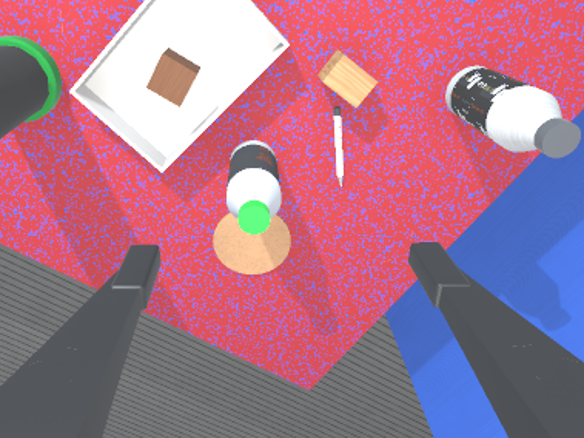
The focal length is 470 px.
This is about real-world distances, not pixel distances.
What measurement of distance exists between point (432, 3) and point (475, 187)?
22.8 cm

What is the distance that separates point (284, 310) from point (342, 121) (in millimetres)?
285

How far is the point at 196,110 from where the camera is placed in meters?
0.530

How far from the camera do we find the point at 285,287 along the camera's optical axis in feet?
2.163

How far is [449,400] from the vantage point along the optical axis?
913 mm

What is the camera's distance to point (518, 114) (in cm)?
42.5

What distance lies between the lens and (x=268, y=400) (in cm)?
207.2

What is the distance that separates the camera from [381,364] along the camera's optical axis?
6.617ft

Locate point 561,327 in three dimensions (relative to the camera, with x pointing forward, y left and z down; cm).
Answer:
(80.2, -43.3, 17.6)

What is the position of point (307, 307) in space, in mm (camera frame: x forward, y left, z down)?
(679, -21, 127)

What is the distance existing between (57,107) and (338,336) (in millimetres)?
493

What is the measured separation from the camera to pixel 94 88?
50.8cm

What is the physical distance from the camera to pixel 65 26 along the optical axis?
1.572 feet

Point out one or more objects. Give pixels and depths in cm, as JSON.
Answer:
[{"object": "pen", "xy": [338, 144], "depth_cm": 55.9}, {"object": "tray", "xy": [196, 34], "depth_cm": 49.3}, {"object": "bottle", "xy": [253, 185], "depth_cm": 45.4}, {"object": "coaster", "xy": [251, 247], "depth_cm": 62.0}, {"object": "block", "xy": [347, 79], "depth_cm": 49.4}, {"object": "cube", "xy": [173, 77], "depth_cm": 47.3}]
